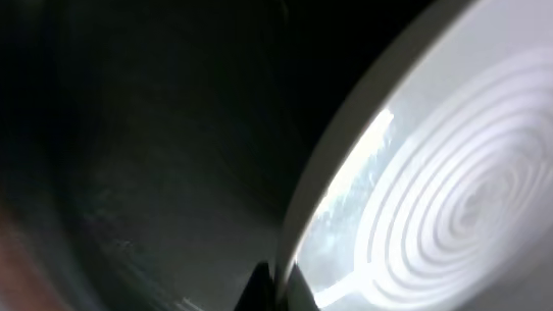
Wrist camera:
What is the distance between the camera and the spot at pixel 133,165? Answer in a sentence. Looking through the camera, the spot at pixel 133,165 is about 9.6 centimeters away.
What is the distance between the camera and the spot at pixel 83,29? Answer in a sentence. Looking through the camera, the spot at pixel 83,29 is about 7.4 centimeters away.
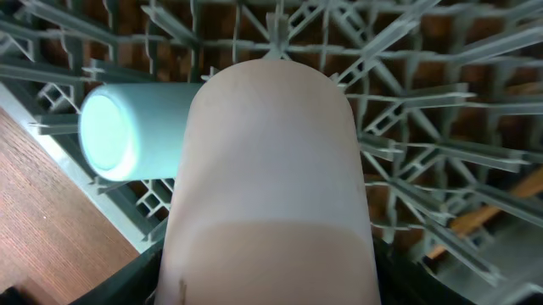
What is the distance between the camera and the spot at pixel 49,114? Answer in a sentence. Looking through the camera, the spot at pixel 49,114 is about 25.5 centimeters away.
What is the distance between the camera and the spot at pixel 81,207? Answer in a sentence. Looking through the camera, the spot at pixel 81,207 is about 28.7 centimeters away.
